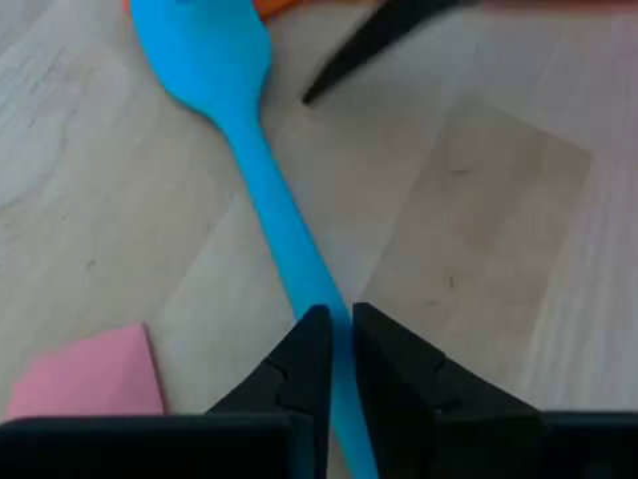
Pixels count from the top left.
In a mirror-image copy of this photo, is the blue spatula at <253, 160> to the right or left of the pink spatula at <93, 379>? left
Turning the image 90 degrees counterclockwise, in which half would the pink spatula at <93, 379> land, bottom or top? bottom
